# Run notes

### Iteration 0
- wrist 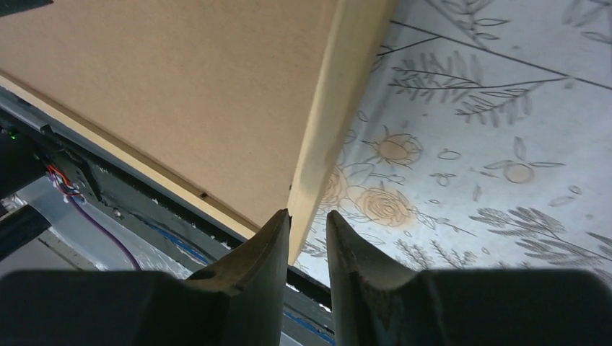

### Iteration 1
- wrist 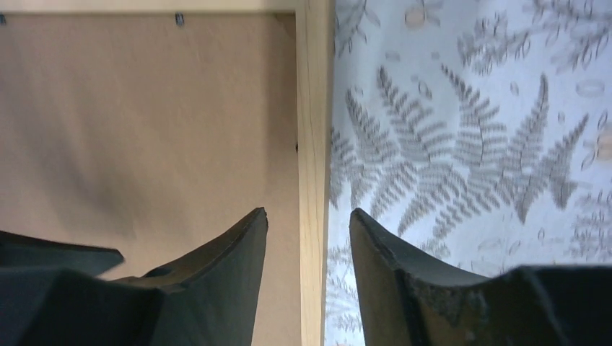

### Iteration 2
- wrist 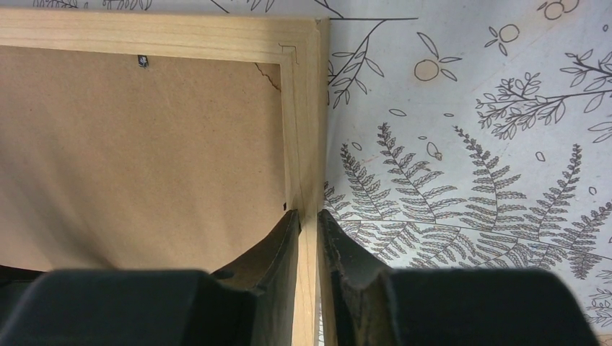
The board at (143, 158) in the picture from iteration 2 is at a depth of 167 millimeters.
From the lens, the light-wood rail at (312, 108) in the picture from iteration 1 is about 161 millimeters away.
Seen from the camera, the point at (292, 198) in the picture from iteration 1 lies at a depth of 194 millimeters.
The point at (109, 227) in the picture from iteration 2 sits 210 millimeters from the camera.
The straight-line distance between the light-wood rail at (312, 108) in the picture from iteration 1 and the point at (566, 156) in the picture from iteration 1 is 127 millimeters.
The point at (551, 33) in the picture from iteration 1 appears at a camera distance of 132 millimeters.
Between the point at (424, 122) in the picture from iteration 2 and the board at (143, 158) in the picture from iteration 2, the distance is 142 millimeters.
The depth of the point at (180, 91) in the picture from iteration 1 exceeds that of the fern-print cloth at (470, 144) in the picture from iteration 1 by 24 millimeters.
